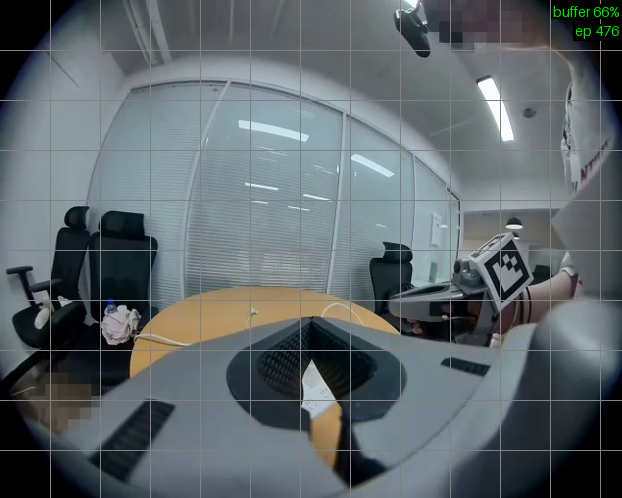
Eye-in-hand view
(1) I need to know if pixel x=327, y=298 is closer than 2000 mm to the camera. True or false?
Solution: True.
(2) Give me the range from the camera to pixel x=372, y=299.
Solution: Roughly 1349 mm from the viewpoint.
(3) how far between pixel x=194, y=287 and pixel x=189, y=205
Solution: I'd say 551 mm.
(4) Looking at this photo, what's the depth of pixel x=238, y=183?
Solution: The depth is 889 mm.
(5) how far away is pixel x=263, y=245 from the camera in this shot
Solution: It's roughly 979 mm from the lens.
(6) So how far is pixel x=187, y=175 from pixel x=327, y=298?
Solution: I'd say 1249 mm.
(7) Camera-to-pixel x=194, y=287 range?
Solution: 832 mm, roughly.
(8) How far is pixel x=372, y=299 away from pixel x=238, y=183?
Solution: It's about 1532 mm.
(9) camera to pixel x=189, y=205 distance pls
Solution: Looks like 790 mm.
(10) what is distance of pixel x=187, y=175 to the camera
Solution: About 757 mm from the camera.
